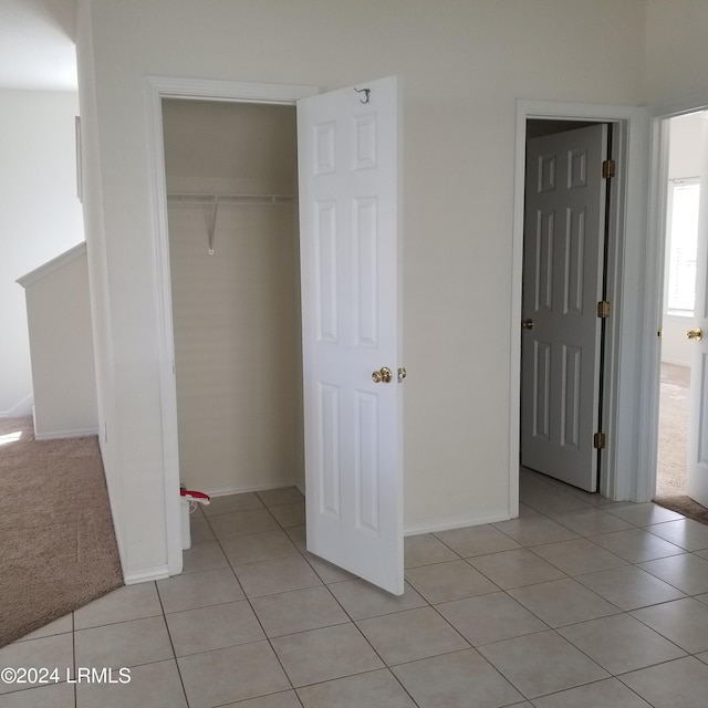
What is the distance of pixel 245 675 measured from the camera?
2424 mm

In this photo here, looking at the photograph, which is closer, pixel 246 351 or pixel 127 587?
pixel 127 587

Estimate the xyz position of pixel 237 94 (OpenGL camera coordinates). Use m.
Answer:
(-0.48, 1.06, -3.07)

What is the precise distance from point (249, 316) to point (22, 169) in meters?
3.34

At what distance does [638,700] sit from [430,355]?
1.71 m

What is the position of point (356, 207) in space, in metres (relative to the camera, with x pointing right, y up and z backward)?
(0.01, 0.57, -2.93)

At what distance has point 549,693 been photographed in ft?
7.59

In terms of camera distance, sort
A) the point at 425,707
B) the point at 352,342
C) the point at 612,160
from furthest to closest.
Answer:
the point at 612,160, the point at 352,342, the point at 425,707

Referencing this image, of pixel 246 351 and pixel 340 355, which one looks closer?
pixel 340 355

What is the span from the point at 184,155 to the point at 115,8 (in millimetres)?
996

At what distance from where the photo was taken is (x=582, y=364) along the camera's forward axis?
413 centimetres

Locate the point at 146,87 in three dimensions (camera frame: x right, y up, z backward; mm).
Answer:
(-814, 1044, -2941)

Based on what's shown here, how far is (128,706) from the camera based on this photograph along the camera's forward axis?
7.45 ft

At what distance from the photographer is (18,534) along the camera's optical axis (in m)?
3.66

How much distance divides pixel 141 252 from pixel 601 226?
235cm

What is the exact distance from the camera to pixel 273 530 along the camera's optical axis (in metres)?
3.67

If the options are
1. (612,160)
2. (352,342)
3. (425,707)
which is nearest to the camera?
(425,707)

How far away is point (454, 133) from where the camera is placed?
3.43 m

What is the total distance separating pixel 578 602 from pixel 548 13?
264 cm

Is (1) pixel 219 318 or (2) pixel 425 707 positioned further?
(1) pixel 219 318

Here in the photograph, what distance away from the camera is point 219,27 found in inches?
119

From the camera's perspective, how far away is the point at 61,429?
554 centimetres

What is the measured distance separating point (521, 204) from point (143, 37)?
6.00ft
